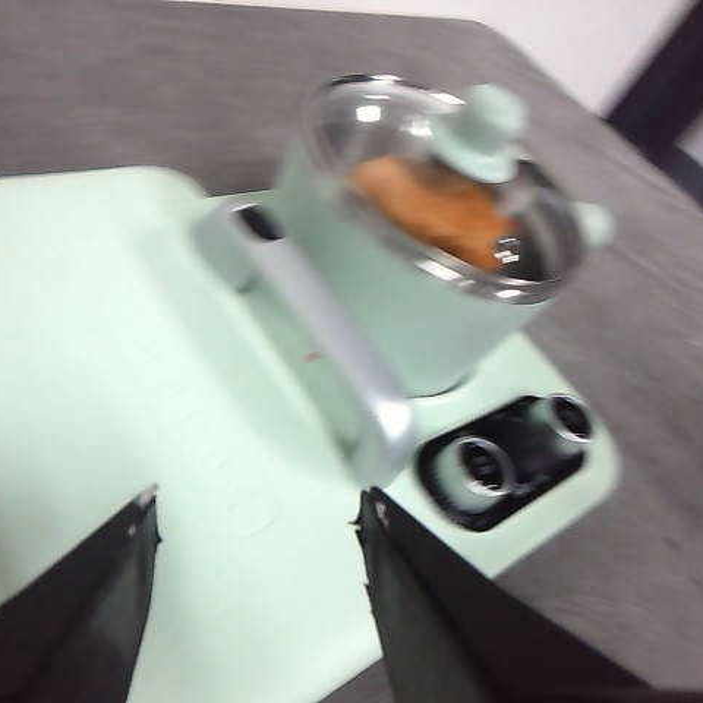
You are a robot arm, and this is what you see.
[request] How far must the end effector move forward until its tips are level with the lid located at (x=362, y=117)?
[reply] ~29.2 centimetres
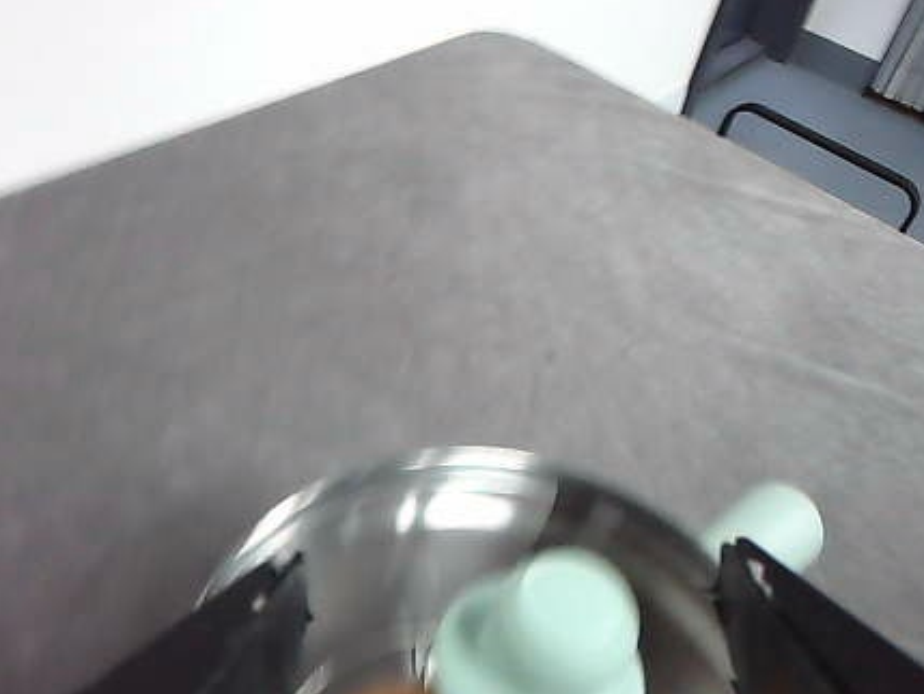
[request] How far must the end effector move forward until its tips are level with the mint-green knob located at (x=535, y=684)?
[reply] ~5.9 centimetres
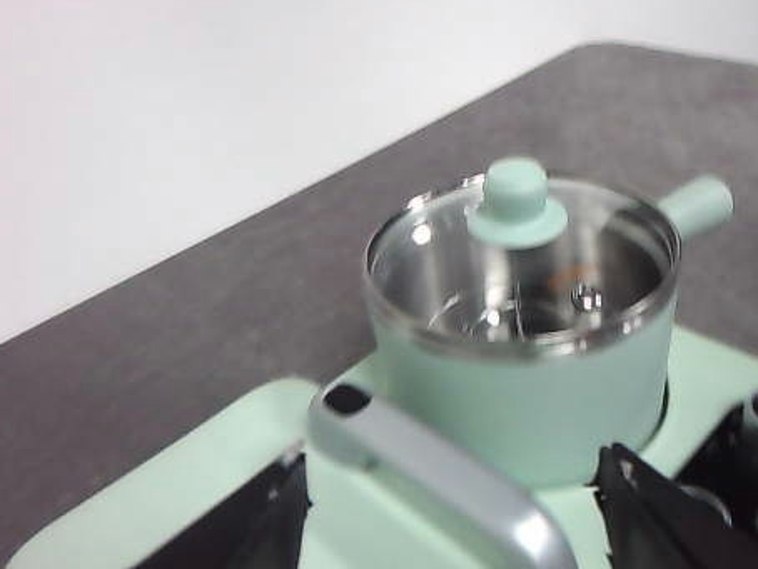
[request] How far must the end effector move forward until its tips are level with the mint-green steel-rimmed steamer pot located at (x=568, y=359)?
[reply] ~18.8 centimetres
